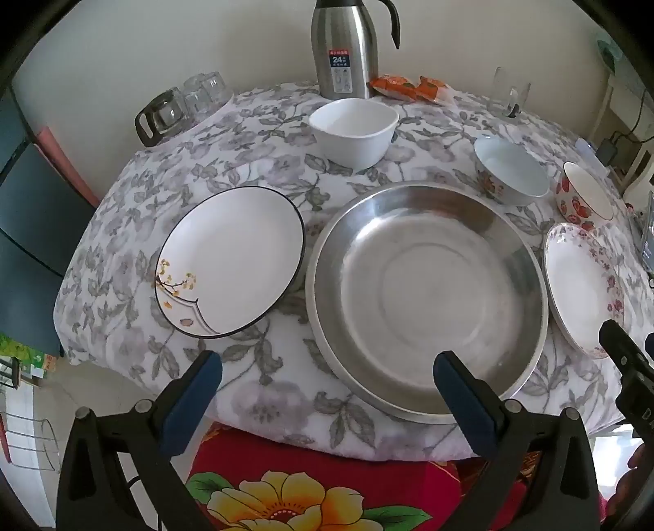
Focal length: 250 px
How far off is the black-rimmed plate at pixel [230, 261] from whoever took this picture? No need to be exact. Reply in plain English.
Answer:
It's about 267 mm away.
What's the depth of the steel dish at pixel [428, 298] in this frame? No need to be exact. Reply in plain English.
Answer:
Estimated at 226 mm.
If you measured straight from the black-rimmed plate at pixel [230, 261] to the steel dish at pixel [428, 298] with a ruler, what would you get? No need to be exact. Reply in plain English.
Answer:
213 mm or so.
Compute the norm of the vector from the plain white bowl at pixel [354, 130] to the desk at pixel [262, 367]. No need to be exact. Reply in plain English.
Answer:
I'd say 350 mm.
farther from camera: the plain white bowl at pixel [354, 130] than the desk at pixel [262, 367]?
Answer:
yep
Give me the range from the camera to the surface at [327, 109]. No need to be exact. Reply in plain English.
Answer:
Somewhere near 296 mm.
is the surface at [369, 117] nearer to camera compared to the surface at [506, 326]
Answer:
nope
